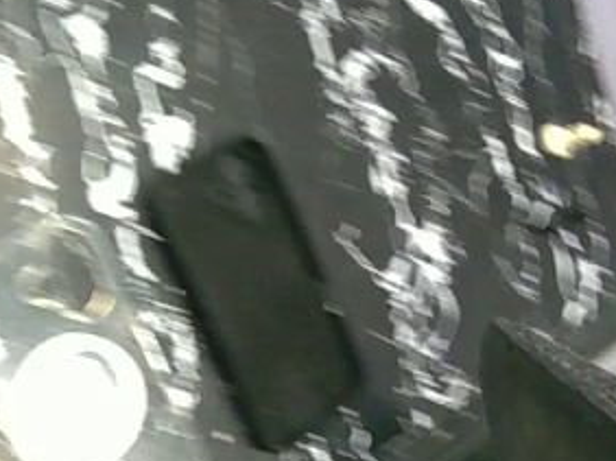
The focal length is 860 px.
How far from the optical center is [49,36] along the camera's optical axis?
37.7 centimetres

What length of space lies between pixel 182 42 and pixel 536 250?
0.951 feet

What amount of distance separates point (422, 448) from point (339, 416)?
67 mm

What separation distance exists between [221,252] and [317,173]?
0.081 meters

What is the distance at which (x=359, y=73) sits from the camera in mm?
503

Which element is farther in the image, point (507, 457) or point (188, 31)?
point (188, 31)

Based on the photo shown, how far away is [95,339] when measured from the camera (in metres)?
0.370

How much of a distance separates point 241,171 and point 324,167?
5.8 cm

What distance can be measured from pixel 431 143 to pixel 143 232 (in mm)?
214

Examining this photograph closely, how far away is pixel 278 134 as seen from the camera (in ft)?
1.497

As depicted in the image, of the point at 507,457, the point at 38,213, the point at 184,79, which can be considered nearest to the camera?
the point at 507,457

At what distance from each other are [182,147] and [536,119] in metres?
0.296

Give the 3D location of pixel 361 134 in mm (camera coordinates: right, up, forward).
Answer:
(30, 55, 497)

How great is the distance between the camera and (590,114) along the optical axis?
65.5 cm

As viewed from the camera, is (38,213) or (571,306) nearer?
(38,213)

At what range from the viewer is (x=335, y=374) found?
0.454m

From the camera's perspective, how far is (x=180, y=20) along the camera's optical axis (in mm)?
426

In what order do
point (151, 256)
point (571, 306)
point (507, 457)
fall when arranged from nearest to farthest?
1. point (507, 457)
2. point (151, 256)
3. point (571, 306)

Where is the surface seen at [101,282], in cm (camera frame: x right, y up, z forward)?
(-9.2, -2.3, 37.6)

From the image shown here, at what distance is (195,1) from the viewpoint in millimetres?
433

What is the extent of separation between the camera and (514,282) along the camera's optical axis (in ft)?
1.862

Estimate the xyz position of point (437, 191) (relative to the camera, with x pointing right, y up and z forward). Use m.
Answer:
(0.078, 0.024, 0.531)

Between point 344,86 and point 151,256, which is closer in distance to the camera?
point 151,256
